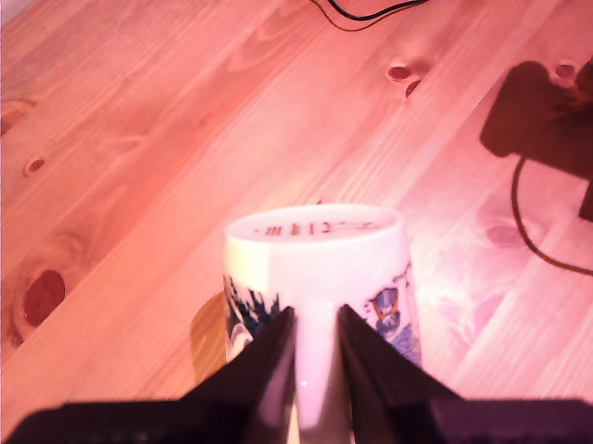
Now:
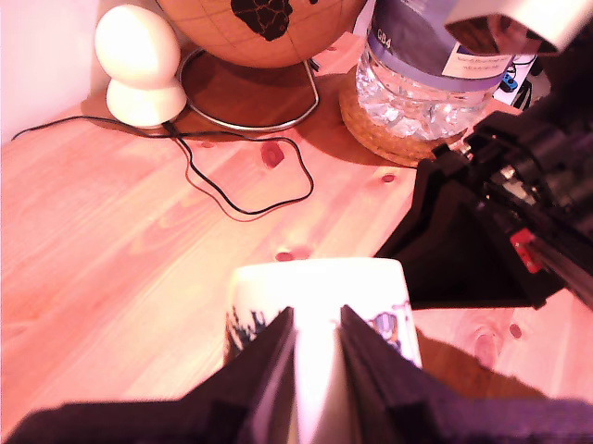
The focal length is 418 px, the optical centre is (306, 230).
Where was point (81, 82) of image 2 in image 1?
out of view
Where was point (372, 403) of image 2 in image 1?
on the gripper
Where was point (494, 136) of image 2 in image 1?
moved
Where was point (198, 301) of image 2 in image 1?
[302, 121]
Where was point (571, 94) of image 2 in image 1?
moved
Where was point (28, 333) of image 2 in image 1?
[141, 147]
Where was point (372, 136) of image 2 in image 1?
out of view
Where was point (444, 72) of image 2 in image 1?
out of view
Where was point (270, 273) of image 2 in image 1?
moved
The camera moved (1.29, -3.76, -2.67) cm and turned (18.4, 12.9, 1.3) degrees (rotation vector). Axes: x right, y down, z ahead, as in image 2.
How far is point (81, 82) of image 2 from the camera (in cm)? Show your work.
In image 1: out of view, so can't triangulate
Estimated depth: about 45.7 cm
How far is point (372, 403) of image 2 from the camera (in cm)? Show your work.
In image 1: it moves with the camera, so can't triangulate
Estimated depth: about 8.9 cm
